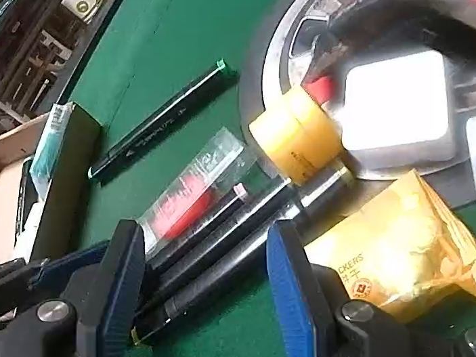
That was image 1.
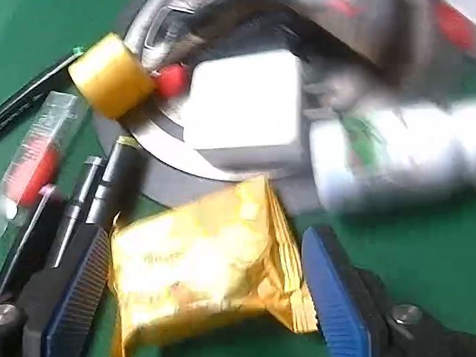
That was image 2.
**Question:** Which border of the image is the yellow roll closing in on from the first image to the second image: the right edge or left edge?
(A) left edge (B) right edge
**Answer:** A

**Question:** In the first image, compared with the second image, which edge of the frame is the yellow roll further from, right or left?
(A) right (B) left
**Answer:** B

